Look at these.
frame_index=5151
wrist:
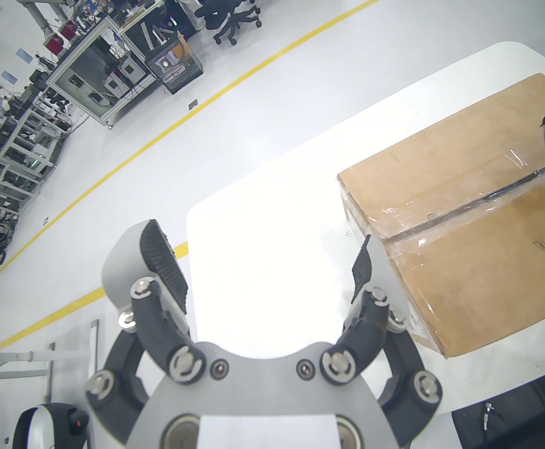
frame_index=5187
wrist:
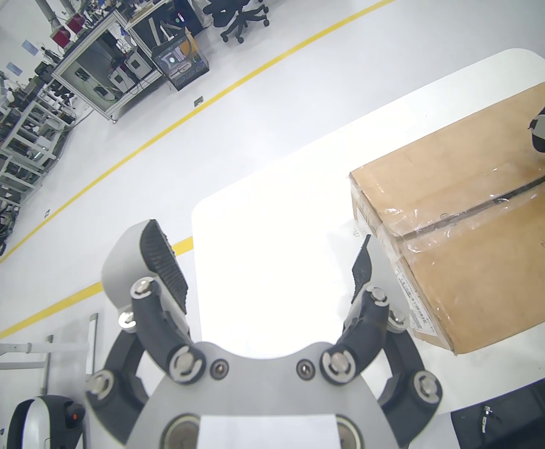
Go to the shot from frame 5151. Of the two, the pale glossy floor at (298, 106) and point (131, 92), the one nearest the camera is the pale glossy floor at (298, 106).
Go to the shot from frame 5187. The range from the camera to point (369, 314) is 0.08 metres.
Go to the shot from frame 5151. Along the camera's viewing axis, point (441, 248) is 0.20 metres out.
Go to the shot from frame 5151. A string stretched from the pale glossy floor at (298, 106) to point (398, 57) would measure 0.73 metres.
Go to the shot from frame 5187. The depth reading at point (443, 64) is 1.14 metres.
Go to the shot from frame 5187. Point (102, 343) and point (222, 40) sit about 3.49 metres from each other.
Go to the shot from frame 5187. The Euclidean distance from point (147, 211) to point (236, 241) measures 1.52 metres.
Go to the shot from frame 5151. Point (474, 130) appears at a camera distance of 0.23 metres.
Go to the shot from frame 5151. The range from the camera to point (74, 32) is 2.36 metres.
